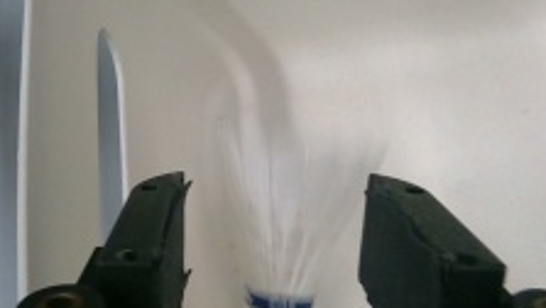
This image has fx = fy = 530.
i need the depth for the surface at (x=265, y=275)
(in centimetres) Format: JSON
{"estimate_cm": 23.9}
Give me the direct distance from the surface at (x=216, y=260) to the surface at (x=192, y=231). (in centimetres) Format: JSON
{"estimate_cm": 1.7}
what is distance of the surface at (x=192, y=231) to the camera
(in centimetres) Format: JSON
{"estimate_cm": 23.5}
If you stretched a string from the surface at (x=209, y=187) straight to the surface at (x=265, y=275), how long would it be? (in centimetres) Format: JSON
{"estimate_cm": 4.8}
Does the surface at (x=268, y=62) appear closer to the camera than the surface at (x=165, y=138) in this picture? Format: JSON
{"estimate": false}
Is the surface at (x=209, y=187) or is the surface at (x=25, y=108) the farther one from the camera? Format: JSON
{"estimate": "surface at (x=209, y=187)"}
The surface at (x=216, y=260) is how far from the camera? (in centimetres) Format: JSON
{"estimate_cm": 23.7}
